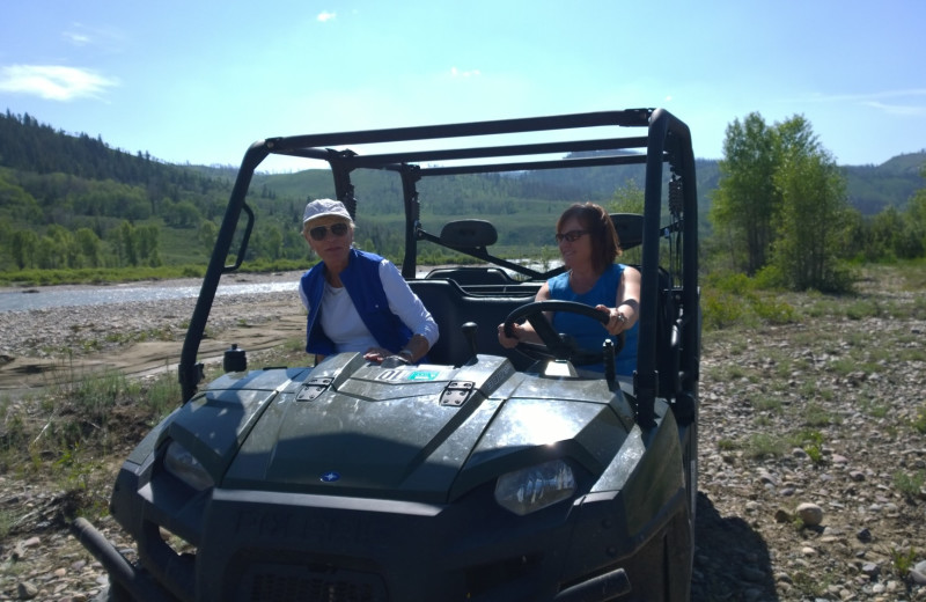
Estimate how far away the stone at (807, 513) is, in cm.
448.0
